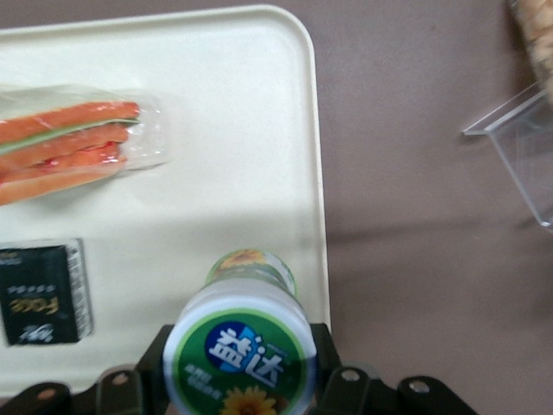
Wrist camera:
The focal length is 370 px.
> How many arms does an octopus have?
Eight arms
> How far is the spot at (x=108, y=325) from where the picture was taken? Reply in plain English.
It's about 0.290m away.
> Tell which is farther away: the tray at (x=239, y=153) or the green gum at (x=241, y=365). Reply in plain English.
The tray lies farther out.
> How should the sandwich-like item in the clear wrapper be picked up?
Grip it gently so the soft filling and bread aren't squashed.
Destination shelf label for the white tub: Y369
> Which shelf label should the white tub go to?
Y369
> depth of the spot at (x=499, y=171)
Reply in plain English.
Its depth is about 0.269m.
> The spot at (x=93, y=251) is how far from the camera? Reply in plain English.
Somewhere near 0.281m.
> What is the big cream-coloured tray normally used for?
It is normally used for carrying or holding food and other small items.
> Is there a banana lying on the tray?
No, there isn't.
